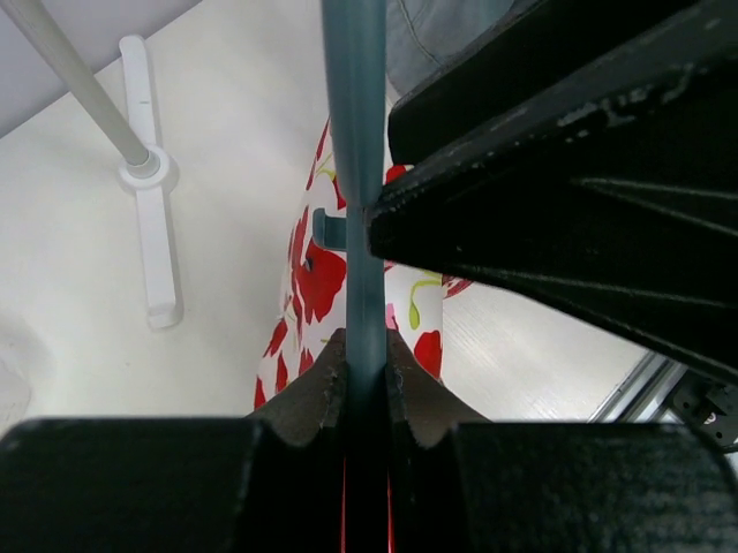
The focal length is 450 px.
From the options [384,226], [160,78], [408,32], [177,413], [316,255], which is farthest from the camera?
[160,78]

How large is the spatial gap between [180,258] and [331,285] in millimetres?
368

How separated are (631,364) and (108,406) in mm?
548

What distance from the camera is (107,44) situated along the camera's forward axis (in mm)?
552

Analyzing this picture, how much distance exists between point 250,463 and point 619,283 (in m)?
0.076

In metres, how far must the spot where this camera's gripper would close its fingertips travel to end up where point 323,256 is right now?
0.050

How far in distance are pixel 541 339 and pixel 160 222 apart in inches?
17.09

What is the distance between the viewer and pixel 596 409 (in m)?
0.461

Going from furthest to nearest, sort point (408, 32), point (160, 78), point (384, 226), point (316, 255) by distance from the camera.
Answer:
point (160, 78)
point (408, 32)
point (316, 255)
point (384, 226)

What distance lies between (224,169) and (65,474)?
0.538m

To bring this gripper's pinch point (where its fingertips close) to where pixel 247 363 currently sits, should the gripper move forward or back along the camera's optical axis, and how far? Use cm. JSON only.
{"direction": "forward", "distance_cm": 31.5}

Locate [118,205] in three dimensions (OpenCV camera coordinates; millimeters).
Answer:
(-292, -82, 513)

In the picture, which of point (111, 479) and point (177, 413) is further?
point (177, 413)

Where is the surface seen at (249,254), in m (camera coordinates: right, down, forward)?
(-0.136, -0.026, 0.499)

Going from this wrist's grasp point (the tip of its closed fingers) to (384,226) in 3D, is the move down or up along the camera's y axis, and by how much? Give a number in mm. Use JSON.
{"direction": "up", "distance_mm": 27}

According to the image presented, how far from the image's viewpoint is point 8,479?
3.1 centimetres

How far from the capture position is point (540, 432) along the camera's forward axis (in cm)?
3.3

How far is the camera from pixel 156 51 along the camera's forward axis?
1.875 feet

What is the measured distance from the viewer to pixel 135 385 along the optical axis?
45.7cm

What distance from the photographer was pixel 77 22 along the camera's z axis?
0.509 m

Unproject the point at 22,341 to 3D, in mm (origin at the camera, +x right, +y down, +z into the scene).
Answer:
(-370, 69, 468)

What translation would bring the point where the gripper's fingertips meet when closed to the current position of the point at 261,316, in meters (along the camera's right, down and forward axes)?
(-0.116, 0.024, 0.329)

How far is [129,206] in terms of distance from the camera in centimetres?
51.2

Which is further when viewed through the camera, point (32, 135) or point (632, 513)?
point (32, 135)

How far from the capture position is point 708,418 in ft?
1.456

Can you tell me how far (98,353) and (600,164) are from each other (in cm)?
52.0

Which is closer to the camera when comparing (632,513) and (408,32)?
(632,513)
